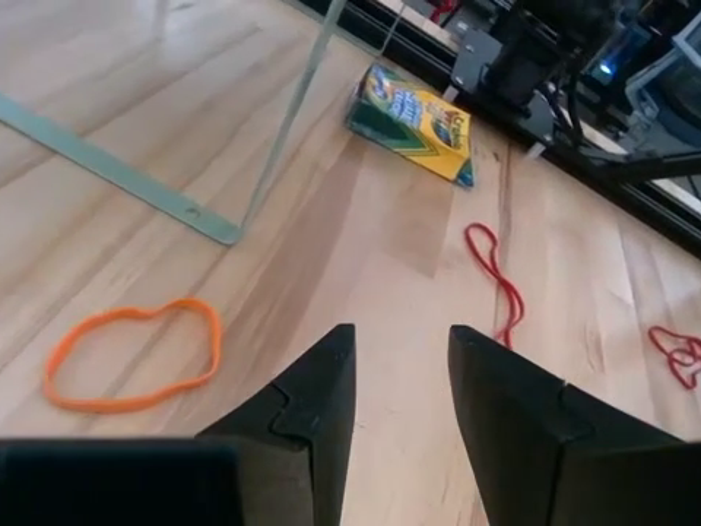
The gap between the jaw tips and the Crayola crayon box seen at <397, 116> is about 11.6 in.
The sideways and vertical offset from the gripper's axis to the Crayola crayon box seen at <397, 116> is 0.7 in right and 1.6 in up.
